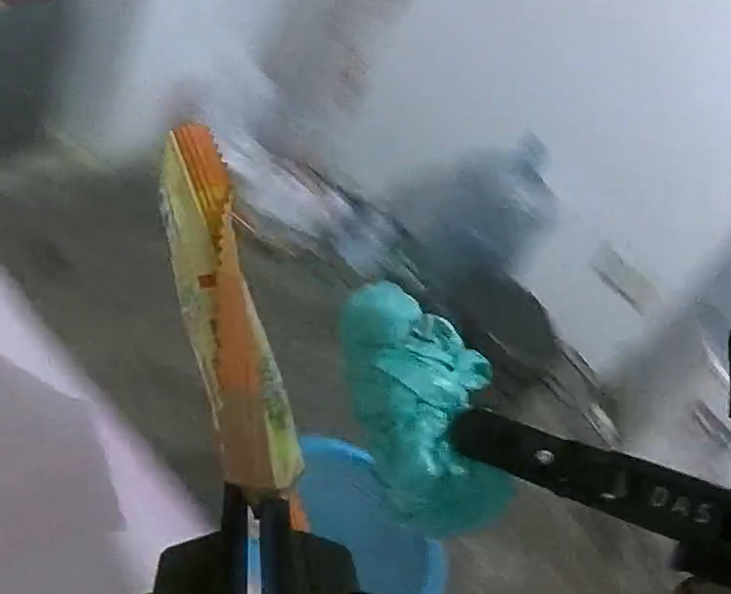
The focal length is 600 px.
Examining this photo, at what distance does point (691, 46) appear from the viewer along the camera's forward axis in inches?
51.56

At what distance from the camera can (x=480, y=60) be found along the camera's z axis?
5.025 feet

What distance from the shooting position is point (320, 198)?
4.857 feet

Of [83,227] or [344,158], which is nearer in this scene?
[83,227]

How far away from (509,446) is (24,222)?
3.853 feet

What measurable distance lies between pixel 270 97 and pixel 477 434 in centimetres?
156.4

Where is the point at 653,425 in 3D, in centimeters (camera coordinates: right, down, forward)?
(77.8, 31.3, 144.1)

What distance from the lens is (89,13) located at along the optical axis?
1.238 metres

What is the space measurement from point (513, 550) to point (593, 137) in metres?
1.053

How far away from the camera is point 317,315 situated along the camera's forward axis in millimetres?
1315

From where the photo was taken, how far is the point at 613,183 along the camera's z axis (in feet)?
5.007

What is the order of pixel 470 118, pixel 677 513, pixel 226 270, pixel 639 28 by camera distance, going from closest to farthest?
pixel 226 270
pixel 677 513
pixel 639 28
pixel 470 118

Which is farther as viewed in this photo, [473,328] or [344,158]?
[344,158]

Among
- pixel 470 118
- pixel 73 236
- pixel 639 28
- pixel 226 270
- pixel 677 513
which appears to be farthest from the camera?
pixel 470 118

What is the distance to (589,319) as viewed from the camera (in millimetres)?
1697

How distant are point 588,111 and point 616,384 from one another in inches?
31.62

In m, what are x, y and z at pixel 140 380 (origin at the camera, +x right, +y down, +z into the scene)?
(-0.375, 0.138, 0.951)

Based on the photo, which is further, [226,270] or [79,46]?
[79,46]

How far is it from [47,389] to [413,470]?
0.193 m

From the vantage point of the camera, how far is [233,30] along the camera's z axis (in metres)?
1.555

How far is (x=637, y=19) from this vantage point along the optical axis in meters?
1.338

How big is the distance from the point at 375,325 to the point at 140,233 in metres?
1.120

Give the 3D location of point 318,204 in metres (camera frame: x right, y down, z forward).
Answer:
(-0.111, -0.226, 1.468)
